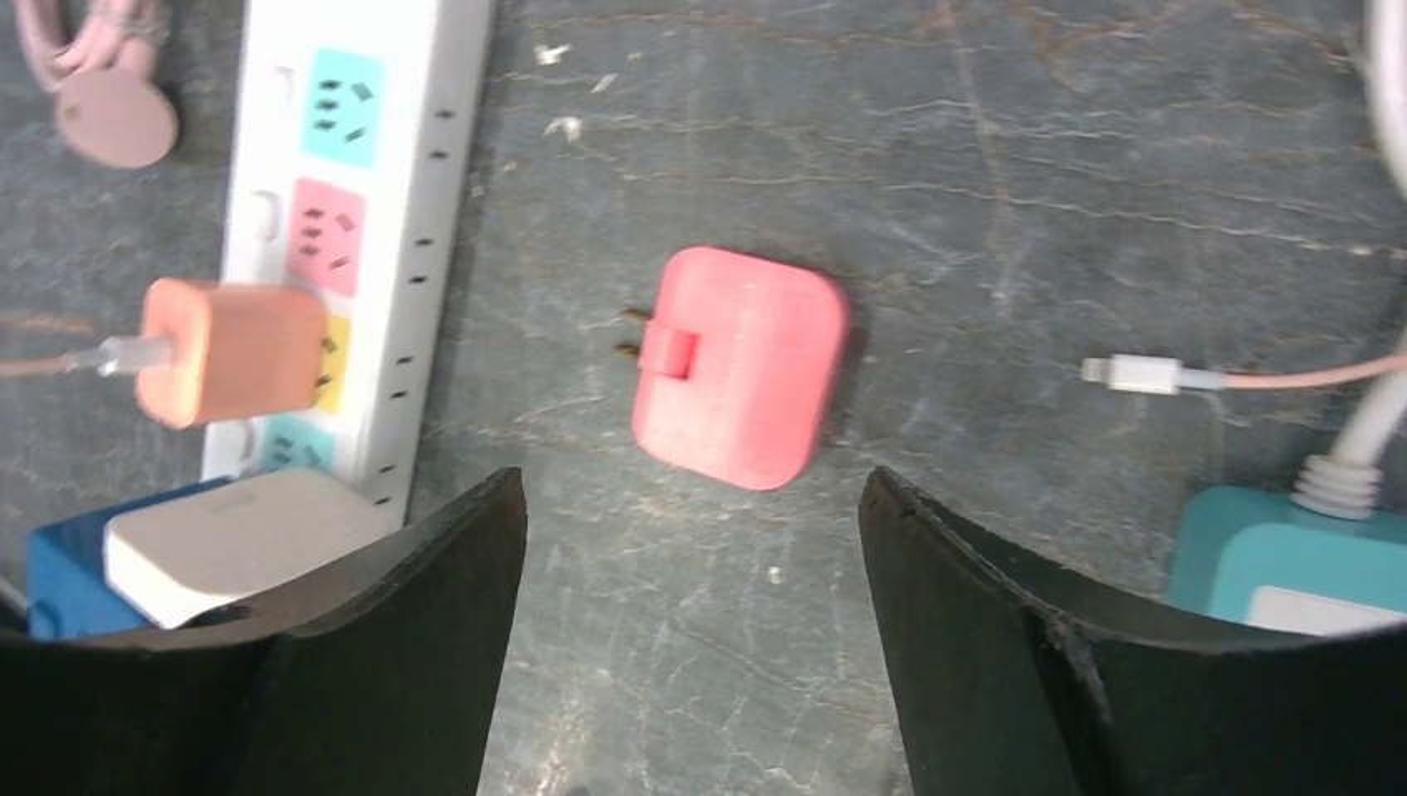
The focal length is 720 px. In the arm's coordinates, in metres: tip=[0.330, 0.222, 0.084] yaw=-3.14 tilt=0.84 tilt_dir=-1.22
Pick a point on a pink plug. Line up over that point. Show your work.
Pink plug: pixel (739, 367)
Going straight down, the gripper lands at: (769, 438)
Offset right in the picture ≈ -0.009 m
Offset up in the picture ≈ 0.020 m
Picture right, in the arm's axes = (cos(yaw), sin(yaw)) = (cos(-3.14), sin(-3.14)) = (-1.000, -0.002)
Picture up, in the arm's axes = (-sin(yaw), cos(yaw)) = (0.002, -1.000)
Move = offset right * picture right + offset up * picture up = -0.009 * (-1.000, -0.002) + 0.020 * (0.002, -1.000) = (0.009, -0.020) m
New position = tip + move = (0.330, 0.222) + (0.009, -0.020) = (0.339, 0.202) m
Length of the move = sqrt(0.009^2 + (-0.020)^2) = 0.022 m
Lined up to begin with (within 0.02 m)? 0.022 >= 0.02, so no
